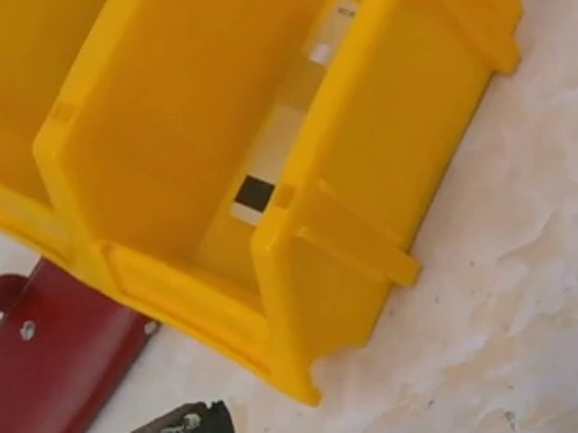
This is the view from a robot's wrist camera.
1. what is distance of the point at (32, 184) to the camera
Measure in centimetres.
43.3 centimetres.
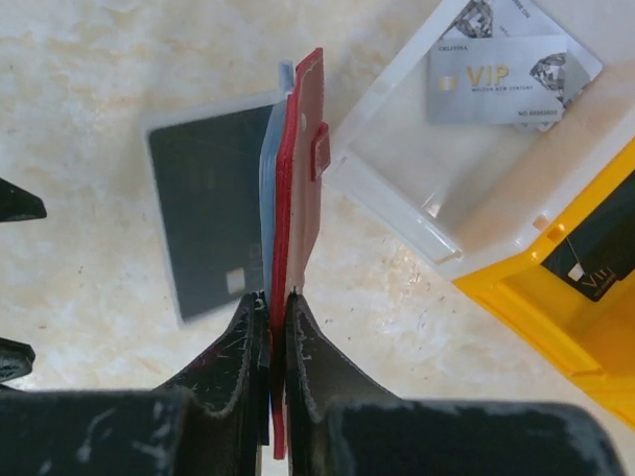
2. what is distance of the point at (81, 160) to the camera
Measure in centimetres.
31.9 centimetres.
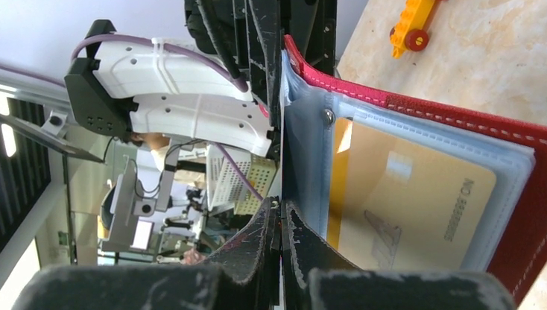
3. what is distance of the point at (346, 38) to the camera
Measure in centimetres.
71.5 centimetres.
